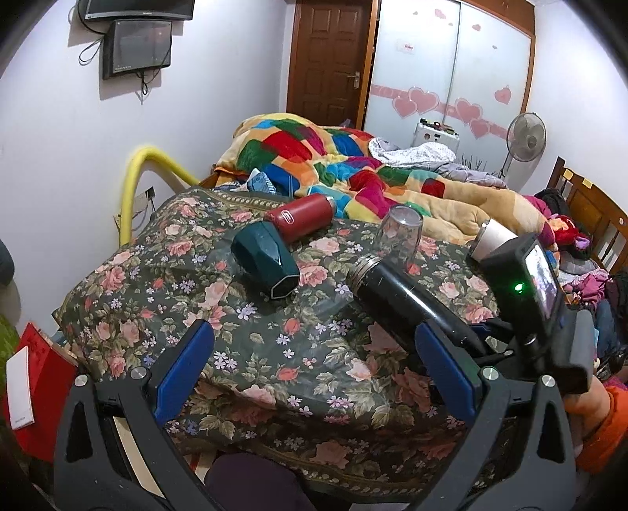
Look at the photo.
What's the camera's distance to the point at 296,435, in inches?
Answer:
11
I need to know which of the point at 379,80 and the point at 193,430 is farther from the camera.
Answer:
point at 379,80
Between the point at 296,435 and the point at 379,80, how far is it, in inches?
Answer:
91
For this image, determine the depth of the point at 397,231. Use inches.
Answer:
13
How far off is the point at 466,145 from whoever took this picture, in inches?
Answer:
69
